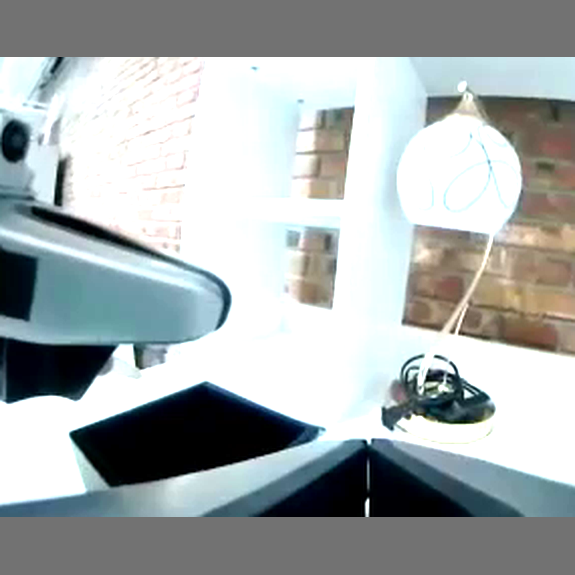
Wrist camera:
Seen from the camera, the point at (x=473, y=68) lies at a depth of 33 centimetres.
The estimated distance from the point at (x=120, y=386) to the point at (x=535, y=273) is 68 centimetres.
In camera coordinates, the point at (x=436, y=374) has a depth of 36 centimetres.
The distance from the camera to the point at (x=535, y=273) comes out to 41 centimetres.
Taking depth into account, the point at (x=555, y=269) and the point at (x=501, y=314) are 13 centimetres apart.
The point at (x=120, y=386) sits 41 centimetres from the camera.
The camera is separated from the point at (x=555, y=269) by 39 centimetres.
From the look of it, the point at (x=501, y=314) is 46 centimetres from the camera.
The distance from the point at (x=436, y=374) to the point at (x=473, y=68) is 45 centimetres.
